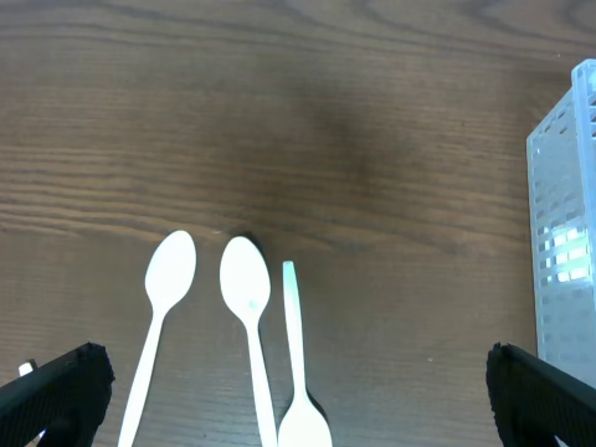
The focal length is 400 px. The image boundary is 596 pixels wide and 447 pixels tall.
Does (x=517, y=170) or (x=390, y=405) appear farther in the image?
(x=517, y=170)

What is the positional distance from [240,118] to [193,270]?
14.1 cm

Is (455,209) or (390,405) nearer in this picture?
(390,405)

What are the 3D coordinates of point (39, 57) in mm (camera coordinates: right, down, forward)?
(-249, -159, 381)

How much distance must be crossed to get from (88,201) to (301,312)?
20.2 centimetres

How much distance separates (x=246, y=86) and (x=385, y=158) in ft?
0.471

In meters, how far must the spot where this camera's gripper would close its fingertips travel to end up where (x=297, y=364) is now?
0.220

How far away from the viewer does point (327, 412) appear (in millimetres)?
294

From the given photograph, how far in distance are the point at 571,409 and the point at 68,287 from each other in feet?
1.121

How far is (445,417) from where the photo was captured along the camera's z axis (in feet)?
0.961

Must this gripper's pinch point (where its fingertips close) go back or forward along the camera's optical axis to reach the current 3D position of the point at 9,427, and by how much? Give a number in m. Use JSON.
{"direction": "back", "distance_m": 0.032}

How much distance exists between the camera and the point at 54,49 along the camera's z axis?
38.4 cm

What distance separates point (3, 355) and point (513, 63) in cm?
50.4

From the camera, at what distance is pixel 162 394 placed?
29.7 cm

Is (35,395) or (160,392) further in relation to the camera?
(160,392)

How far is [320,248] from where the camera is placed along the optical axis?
328 millimetres

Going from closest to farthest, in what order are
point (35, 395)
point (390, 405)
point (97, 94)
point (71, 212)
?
1. point (35, 395)
2. point (390, 405)
3. point (71, 212)
4. point (97, 94)

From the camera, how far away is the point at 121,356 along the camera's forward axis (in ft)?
1.000

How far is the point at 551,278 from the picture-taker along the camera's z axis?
0.298m

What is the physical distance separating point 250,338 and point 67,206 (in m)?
0.192

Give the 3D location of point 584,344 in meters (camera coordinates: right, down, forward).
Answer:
(0.181, 0.076, 0.253)

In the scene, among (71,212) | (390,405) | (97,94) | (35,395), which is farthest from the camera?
(97,94)

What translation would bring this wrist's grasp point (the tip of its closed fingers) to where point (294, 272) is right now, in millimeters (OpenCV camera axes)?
(-1, 5, 228)

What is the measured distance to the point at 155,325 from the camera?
31.1cm

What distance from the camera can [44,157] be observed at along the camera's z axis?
0.352m

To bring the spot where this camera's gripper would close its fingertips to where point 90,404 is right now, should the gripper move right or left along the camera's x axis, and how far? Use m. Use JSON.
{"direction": "left", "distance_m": 0.044}

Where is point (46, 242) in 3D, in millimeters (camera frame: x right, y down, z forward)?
(-209, 16, 330)
